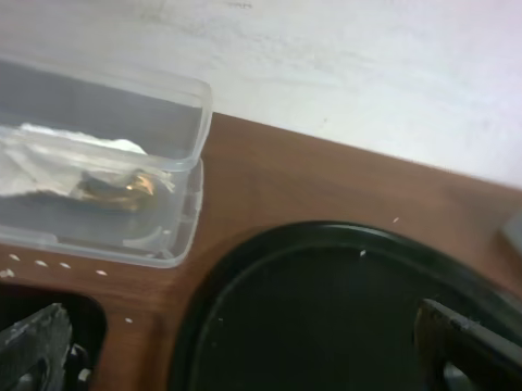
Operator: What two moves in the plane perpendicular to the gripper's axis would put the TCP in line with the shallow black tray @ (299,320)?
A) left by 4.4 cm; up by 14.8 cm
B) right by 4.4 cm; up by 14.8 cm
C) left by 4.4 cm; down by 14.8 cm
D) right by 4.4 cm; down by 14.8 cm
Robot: D
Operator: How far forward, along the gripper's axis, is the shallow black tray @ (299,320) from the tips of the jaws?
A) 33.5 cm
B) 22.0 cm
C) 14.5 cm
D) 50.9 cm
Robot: C
